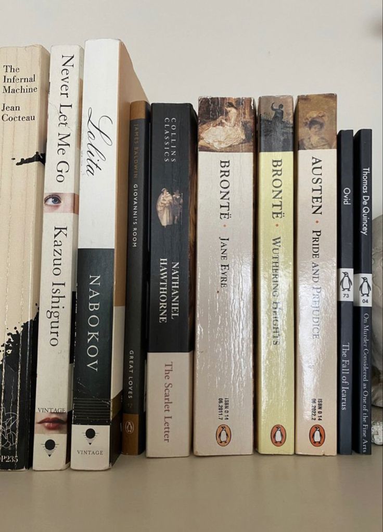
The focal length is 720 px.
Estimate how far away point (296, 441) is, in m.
0.36
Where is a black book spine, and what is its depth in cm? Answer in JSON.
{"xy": [135, 282], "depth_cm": 36.6}
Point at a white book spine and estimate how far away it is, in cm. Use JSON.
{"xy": [58, 262], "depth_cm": 34.7}
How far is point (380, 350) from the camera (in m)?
0.40
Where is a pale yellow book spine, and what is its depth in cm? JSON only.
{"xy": [277, 277], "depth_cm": 36.4}
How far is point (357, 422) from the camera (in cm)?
36.4
